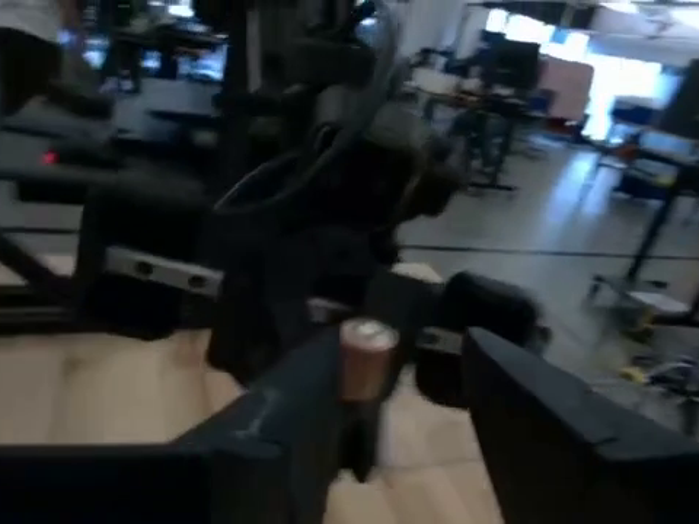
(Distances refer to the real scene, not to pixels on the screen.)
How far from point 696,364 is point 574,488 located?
111.41 inches

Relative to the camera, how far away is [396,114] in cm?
20.0

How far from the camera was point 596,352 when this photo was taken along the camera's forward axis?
2.414 m

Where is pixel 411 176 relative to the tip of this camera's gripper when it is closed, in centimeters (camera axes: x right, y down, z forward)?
(1.4, -5.5, 9.0)

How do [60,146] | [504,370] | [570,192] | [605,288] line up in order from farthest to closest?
[570,192] → [605,288] → [60,146] → [504,370]

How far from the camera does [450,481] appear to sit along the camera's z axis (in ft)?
1.458

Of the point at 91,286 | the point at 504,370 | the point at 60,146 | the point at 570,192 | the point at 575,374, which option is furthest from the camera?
the point at 570,192

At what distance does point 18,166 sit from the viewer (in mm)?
745

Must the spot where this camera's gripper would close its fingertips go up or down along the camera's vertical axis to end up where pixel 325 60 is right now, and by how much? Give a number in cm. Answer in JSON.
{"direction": "up", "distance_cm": 12.2}

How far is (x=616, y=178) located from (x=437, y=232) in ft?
8.346

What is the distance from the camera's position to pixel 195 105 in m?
0.898

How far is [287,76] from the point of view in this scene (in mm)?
252

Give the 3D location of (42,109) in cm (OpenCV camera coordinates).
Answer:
(-65.8, -32.7, 101.4)

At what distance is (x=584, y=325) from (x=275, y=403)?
9.602 feet

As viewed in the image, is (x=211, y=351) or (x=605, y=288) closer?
(x=211, y=351)

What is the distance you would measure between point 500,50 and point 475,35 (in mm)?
601

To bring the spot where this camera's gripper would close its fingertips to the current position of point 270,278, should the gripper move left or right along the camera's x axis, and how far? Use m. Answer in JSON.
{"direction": "left", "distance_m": 0.041}

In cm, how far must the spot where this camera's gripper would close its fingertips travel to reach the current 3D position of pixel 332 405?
2.8

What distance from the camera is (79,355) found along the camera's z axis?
19.49 inches

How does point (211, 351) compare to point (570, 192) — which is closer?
point (211, 351)

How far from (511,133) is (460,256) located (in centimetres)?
188.0

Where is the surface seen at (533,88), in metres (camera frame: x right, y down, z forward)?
(1.685, -1.592, 4.295)

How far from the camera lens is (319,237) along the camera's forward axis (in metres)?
0.201

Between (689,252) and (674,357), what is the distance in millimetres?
1697

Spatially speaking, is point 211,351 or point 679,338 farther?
point 679,338

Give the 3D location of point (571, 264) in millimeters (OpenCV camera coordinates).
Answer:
(1632, 16, 3446)

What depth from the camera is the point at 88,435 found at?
1.345 ft
